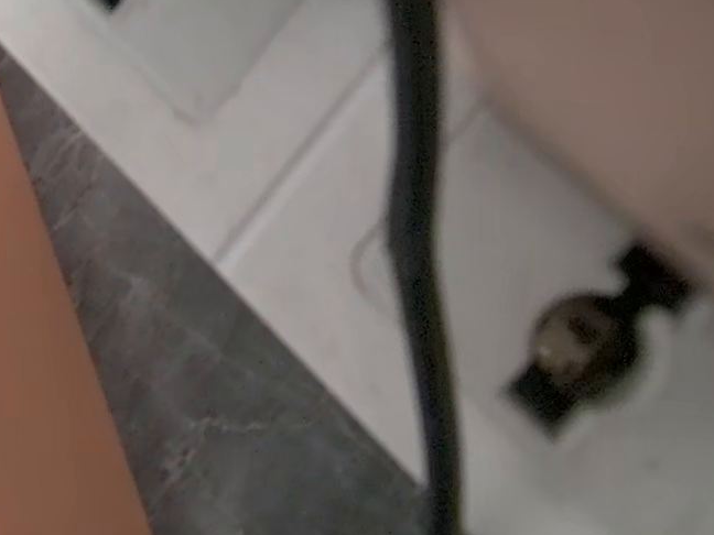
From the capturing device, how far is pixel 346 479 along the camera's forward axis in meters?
0.102

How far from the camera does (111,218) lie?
109 millimetres

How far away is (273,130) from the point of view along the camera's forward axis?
6.5cm

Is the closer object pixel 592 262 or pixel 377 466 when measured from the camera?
pixel 592 262

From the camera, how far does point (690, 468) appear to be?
6.0 cm

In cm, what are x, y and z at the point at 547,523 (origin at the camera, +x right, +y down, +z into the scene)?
(1.4, 1.9, 6.3)

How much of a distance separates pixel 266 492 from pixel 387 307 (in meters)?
0.052

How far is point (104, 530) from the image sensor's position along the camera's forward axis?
0.342 ft

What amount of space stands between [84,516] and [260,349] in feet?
0.112

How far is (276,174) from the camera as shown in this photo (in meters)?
0.065

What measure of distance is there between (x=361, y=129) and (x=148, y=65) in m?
0.021

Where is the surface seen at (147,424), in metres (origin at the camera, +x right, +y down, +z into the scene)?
(-0.033, 0.023, 0.111)

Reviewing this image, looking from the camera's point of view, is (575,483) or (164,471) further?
(164,471)

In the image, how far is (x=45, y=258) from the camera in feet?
0.360

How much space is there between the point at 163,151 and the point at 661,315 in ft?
0.140

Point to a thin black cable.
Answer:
(415, 293)

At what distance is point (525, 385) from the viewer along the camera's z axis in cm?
6.2

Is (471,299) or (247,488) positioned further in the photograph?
(247,488)
